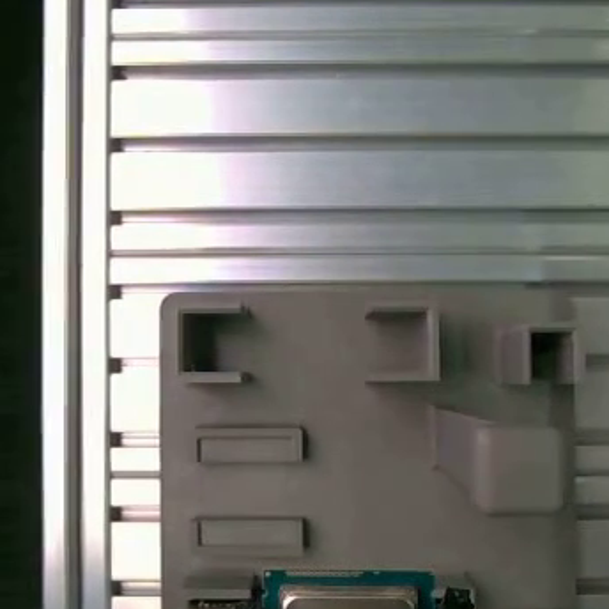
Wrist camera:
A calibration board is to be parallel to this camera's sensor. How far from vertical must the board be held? approximately 83°
